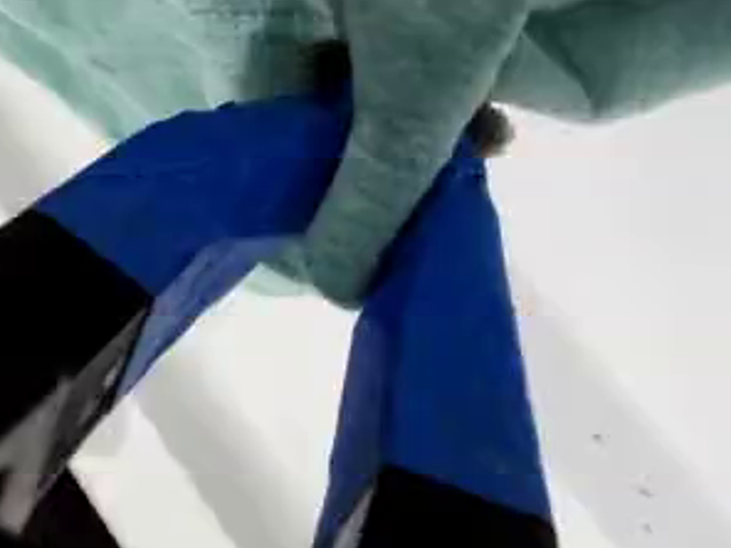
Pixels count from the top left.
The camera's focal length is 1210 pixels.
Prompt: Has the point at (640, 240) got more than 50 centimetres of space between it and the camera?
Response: no

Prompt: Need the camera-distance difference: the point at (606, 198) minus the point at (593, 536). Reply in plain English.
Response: Roughly -4.6 centimetres.

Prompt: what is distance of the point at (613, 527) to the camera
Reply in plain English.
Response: I'd say 28.1 centimetres.

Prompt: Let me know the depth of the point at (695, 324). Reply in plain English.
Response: Approximately 23.8 centimetres.

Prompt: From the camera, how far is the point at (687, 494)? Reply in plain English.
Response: The depth is 25.9 centimetres.

